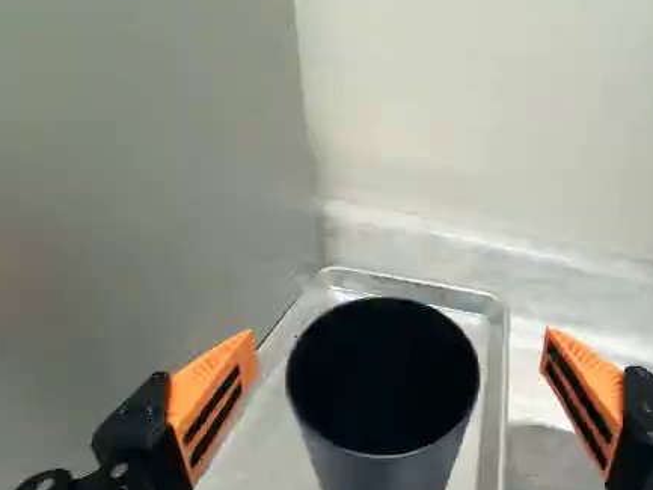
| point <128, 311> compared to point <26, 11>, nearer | point <26, 11> |
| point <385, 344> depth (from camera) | 203 mm |
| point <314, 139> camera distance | 438 mm |
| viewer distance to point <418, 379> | 200 mm |
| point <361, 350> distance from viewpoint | 206 mm |
